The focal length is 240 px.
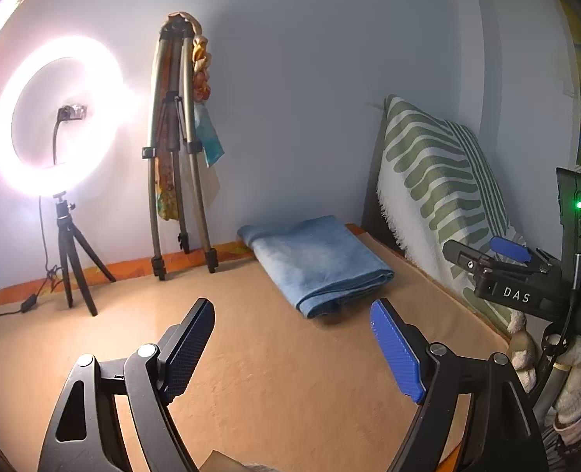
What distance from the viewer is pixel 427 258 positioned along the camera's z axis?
0.540 meters

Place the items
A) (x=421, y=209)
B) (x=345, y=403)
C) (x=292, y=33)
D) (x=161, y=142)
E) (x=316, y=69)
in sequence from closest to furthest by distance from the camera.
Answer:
(x=345, y=403) → (x=161, y=142) → (x=292, y=33) → (x=316, y=69) → (x=421, y=209)

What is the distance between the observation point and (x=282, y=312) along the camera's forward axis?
1.292 ft

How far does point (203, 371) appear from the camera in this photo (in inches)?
10.71

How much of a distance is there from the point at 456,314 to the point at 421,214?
27.6 cm

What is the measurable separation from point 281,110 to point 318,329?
46.0 cm

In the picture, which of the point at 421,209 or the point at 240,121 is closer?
the point at 240,121

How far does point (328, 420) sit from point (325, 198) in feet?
1.817

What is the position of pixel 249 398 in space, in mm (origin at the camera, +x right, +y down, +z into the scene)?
(-51, 203, 247)

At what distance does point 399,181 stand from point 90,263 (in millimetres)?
811

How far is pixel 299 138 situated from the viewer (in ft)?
1.788

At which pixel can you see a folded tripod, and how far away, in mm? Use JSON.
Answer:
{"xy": [176, 148], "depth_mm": 370}

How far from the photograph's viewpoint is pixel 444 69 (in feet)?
2.079

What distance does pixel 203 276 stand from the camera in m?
0.459

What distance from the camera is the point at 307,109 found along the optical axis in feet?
1.699

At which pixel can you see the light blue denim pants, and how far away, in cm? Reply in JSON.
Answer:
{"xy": [317, 261], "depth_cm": 47.9}

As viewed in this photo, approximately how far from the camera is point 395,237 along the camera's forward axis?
2.031ft

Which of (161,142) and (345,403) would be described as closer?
(345,403)

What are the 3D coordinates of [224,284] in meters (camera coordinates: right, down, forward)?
(-0.128, 0.093, 0.446)

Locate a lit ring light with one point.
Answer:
(58, 110)
